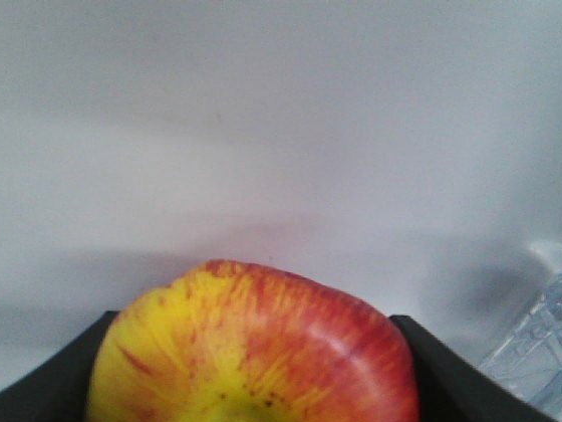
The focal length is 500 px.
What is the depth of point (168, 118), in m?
0.11
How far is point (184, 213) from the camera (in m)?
0.13
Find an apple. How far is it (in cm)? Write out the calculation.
Position in the image: (244, 372)
Edge pixels: (92, 371), (412, 371)
Apparent span = 412 - 92 = 320 px
Physical span ≈ 5.7 cm
Distance from the camera = focal length × physical span / apparent span = 500 × 5.7 / 320 = 8.9 cm
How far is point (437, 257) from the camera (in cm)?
15.9
